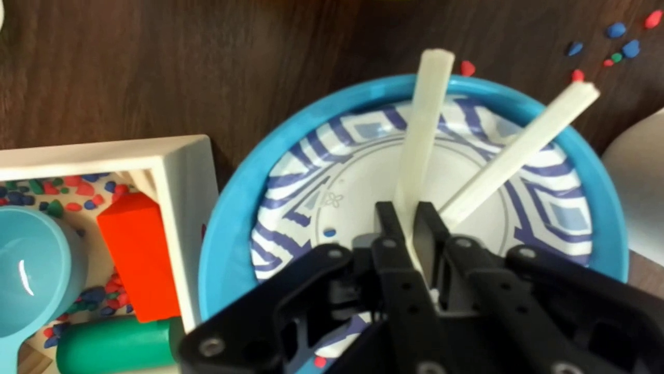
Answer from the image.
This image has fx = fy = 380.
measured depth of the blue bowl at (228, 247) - 15.5 cm
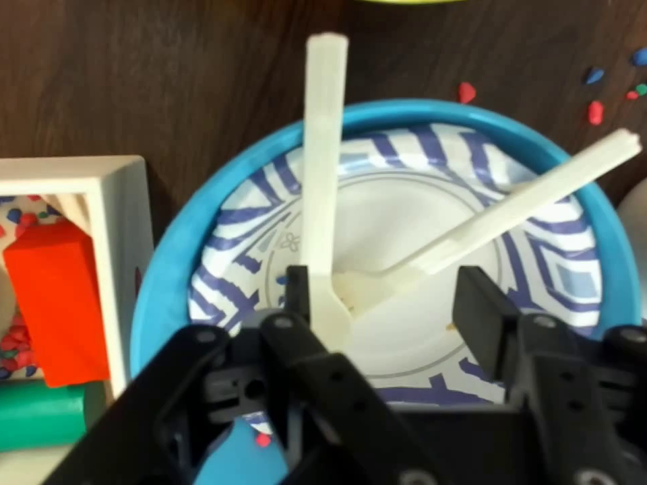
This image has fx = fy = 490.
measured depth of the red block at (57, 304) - 17.7 cm
